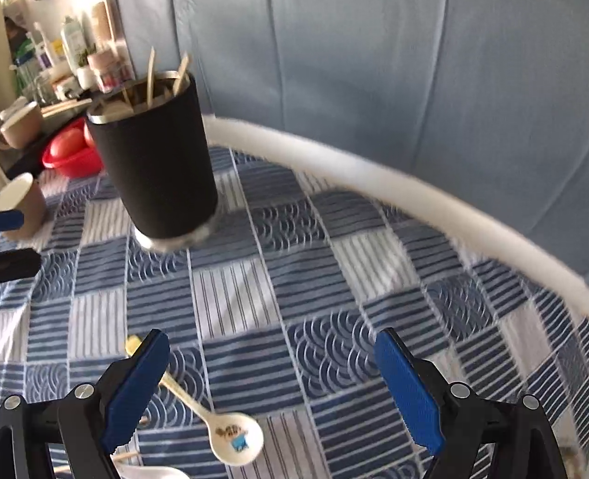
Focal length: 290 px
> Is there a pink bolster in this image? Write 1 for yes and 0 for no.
0
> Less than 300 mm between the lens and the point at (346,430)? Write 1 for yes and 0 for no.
1
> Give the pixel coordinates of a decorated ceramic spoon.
(223,429)
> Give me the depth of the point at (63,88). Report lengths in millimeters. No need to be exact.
466
